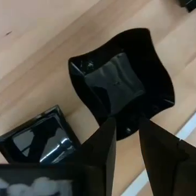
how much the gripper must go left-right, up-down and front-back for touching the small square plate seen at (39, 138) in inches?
The arm brings its fingertips to the small square plate seen at (39, 138) by translating the gripper 3.2 inches left, 1.6 inches down and 1.8 inches forward.

